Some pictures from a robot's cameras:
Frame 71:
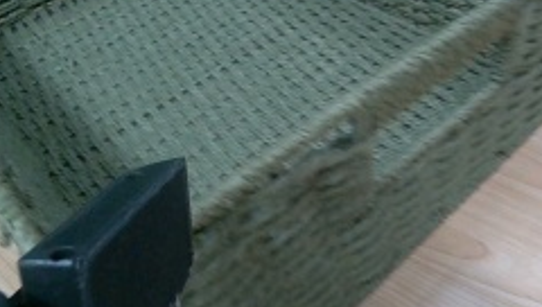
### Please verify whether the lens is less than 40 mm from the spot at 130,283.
no

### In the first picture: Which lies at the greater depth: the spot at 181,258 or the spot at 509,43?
the spot at 509,43

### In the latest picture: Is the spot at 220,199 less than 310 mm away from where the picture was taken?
yes

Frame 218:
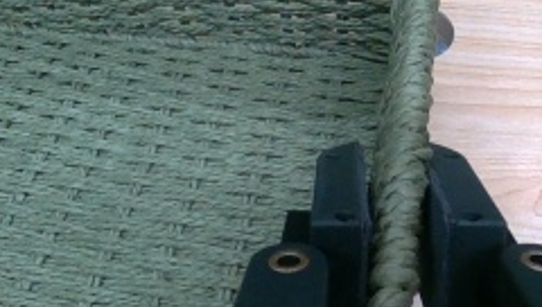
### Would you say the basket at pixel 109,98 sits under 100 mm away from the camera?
no

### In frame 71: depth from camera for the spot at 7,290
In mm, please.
roughly 261 mm

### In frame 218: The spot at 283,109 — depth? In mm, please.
roughly 236 mm

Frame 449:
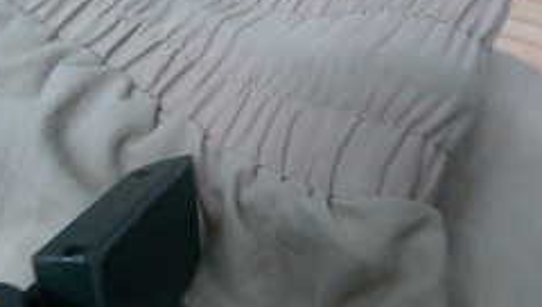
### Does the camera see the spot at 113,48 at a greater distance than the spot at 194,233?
yes

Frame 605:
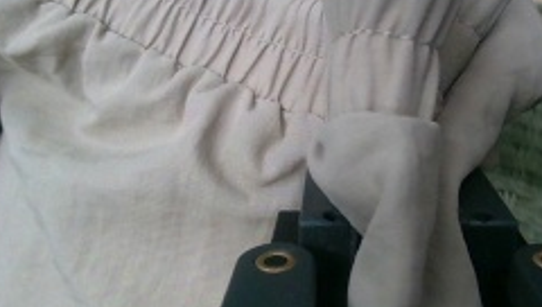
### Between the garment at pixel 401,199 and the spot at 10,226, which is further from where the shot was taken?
the spot at 10,226

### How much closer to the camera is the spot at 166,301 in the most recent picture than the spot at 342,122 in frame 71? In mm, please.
25 mm

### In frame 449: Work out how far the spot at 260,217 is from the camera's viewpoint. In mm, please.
roughly 92 mm

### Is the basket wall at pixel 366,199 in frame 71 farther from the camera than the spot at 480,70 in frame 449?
yes

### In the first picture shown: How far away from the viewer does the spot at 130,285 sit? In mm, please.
roughly 74 mm

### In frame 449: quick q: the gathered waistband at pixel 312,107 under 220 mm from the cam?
yes

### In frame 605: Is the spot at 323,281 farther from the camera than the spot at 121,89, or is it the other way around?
the spot at 121,89

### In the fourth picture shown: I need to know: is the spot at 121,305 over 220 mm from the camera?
no

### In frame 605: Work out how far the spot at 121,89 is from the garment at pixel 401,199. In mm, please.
roughly 88 mm

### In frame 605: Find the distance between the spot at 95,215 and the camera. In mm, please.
roughly 121 mm

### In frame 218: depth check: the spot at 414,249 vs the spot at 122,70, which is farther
the spot at 122,70

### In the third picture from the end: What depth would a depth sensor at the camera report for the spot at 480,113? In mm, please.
roughly 232 mm

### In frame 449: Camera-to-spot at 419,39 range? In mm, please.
roughly 83 mm

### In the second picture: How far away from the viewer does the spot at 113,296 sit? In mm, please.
roughly 196 mm

